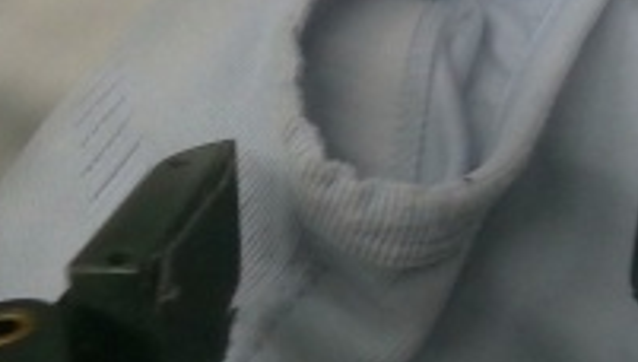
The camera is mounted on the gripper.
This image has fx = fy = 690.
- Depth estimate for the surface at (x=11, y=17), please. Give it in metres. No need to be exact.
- Around 0.29 m
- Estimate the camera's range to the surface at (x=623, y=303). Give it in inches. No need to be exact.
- Around 5 in
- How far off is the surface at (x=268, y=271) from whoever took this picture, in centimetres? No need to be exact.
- Around 10 cm
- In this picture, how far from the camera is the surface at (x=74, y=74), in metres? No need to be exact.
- Around 0.26 m
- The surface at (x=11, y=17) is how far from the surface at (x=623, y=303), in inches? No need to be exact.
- Around 10 in
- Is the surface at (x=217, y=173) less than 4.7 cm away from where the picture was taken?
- No
